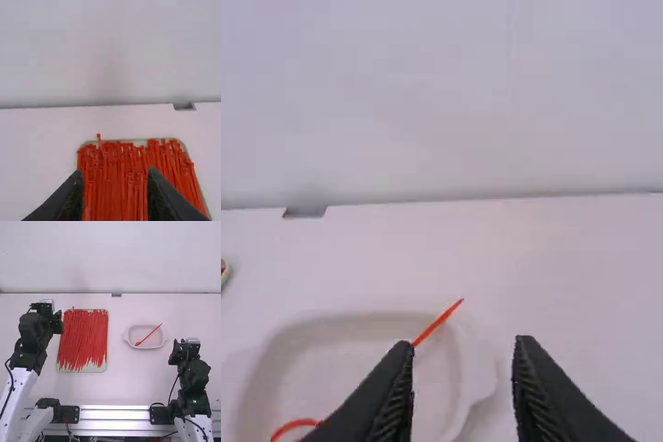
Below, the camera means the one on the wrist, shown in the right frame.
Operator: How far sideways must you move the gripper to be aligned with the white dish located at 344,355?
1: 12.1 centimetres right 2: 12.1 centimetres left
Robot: 2
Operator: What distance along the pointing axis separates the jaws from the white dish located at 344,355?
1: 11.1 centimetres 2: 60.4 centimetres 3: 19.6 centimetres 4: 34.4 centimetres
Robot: 3
